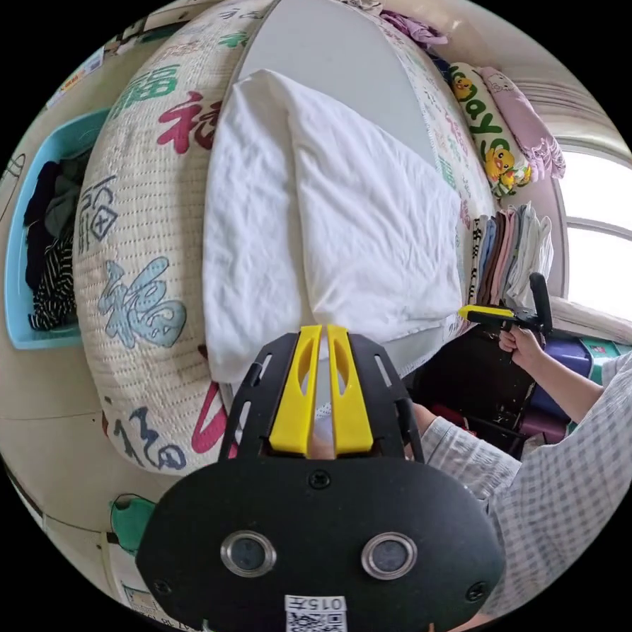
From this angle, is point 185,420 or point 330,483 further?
point 185,420

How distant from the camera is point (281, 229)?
166 mm

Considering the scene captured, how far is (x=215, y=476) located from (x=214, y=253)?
0.145 metres

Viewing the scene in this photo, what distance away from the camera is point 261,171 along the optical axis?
0.148 meters

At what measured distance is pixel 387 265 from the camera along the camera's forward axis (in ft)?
0.779

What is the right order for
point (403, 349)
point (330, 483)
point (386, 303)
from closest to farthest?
point (330, 483) < point (386, 303) < point (403, 349)

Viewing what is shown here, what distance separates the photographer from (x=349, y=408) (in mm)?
71

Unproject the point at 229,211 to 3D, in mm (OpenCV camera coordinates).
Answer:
(-70, -85, 141)

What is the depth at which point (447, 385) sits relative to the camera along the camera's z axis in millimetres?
1014

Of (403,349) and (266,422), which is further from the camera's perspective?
(403,349)

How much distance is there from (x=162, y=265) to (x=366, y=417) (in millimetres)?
174

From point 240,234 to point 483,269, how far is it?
2.330ft

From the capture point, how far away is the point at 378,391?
76 mm

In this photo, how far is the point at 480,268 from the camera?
1.660 feet

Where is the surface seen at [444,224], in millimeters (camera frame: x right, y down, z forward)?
(260, -190, 331)

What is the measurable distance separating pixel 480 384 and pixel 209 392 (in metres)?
1.290

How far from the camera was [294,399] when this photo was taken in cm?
7.5

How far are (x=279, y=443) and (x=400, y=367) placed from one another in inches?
11.37

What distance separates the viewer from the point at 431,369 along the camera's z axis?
3.692 ft

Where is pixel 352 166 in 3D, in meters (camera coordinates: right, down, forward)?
(0.039, -0.166, 0.182)

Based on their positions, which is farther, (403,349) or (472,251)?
(472,251)

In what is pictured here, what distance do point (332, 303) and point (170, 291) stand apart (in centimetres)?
14.7

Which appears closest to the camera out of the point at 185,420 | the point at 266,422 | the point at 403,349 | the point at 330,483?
the point at 330,483
